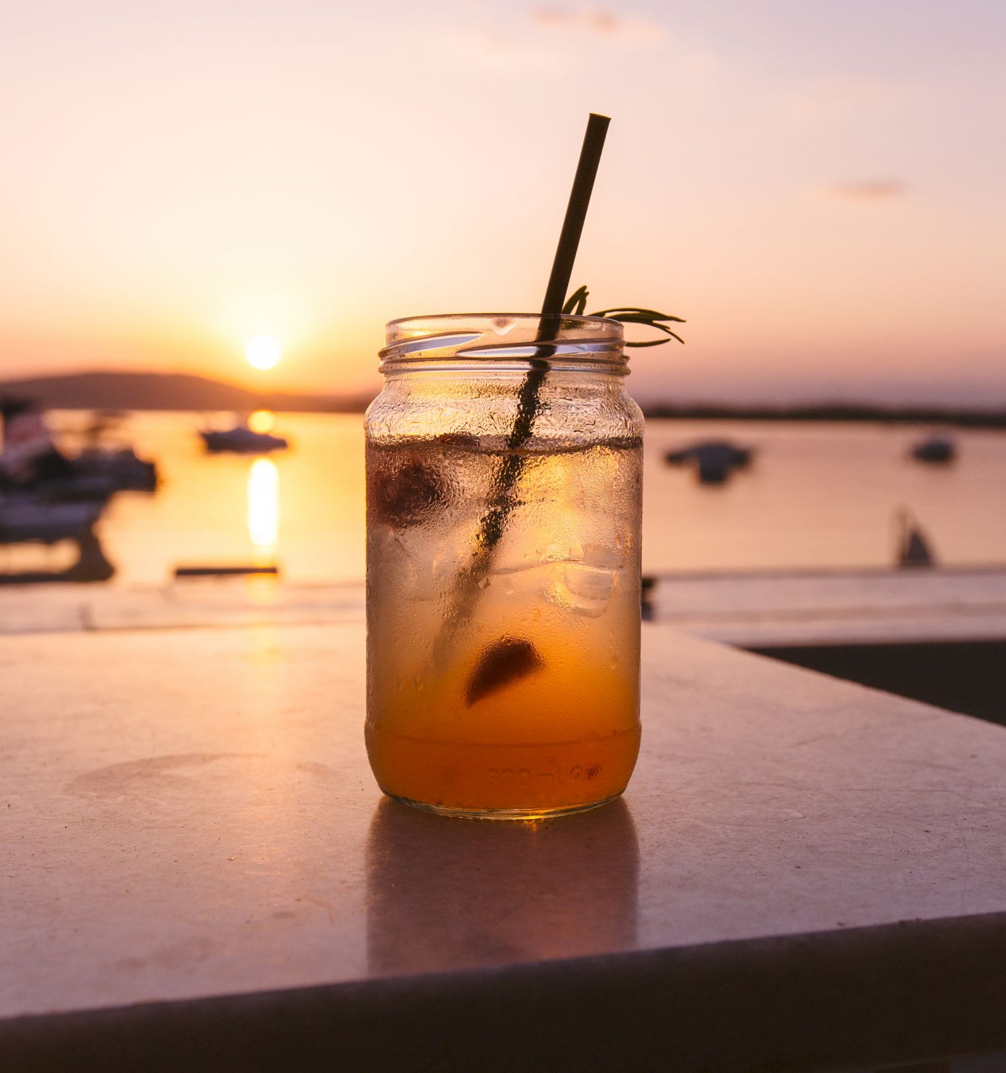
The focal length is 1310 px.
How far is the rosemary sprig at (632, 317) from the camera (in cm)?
33.9
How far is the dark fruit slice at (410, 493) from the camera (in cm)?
33.4
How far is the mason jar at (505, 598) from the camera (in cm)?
32.5
